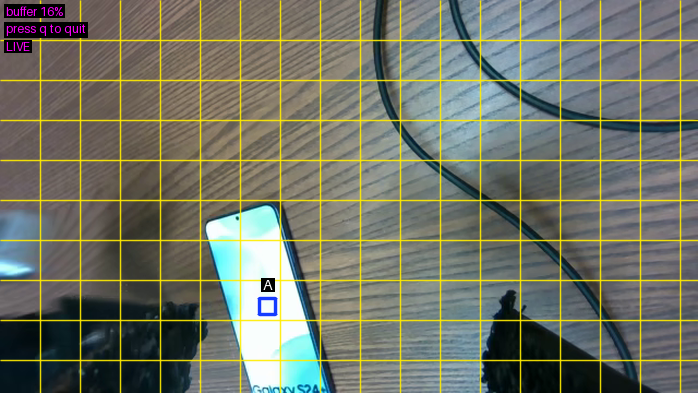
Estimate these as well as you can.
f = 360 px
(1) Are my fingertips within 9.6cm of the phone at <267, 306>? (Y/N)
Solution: N.
